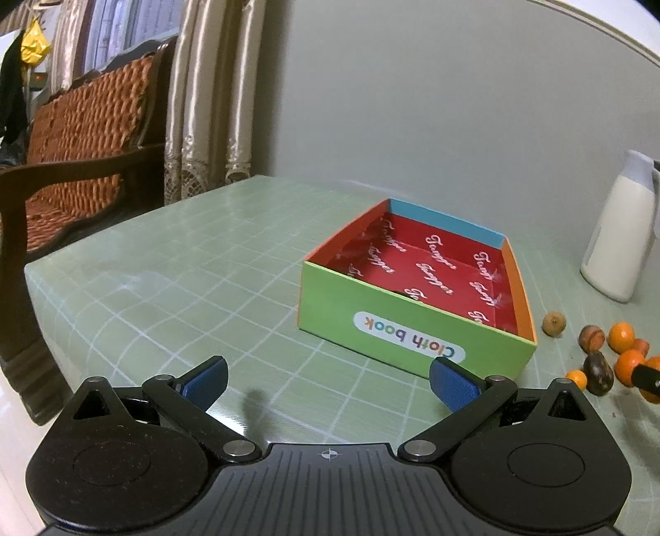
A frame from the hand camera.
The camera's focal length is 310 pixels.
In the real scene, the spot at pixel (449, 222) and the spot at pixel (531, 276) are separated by 16.4 cm, point to point.
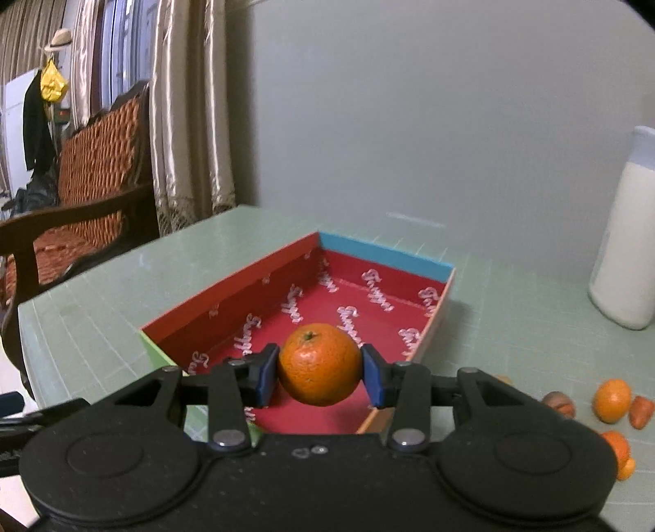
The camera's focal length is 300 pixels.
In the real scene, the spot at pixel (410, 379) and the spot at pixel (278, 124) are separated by 65.3 cm, point to point.
